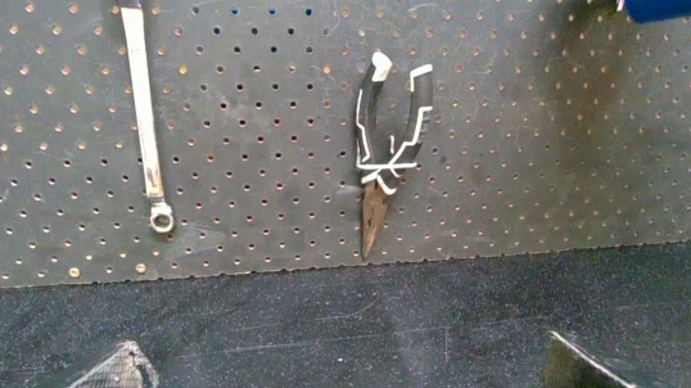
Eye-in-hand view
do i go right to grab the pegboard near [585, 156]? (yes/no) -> yes
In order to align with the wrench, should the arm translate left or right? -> left
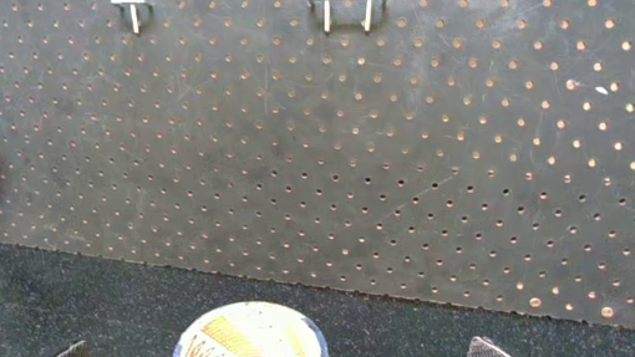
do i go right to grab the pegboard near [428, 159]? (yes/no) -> yes
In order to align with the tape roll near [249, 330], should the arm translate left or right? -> left
